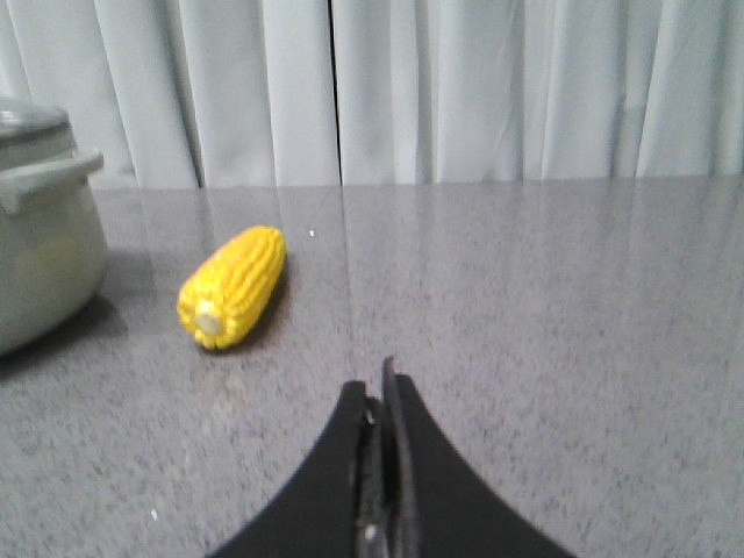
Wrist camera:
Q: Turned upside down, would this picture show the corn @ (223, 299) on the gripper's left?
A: no
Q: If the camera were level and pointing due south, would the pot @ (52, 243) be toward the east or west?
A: east
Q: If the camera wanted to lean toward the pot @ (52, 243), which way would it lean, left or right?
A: left
